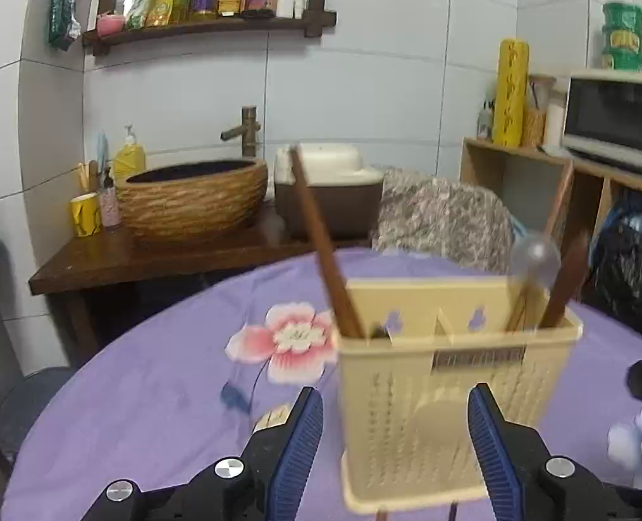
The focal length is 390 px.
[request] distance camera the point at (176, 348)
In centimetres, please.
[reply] 44 centimetres
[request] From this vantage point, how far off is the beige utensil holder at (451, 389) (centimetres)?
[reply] 19 centimetres
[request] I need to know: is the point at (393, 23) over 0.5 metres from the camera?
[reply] Yes
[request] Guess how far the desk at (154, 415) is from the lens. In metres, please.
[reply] 0.33 metres
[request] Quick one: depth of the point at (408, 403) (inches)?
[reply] 8 inches
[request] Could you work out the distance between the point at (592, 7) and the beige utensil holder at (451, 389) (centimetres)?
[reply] 128 centimetres
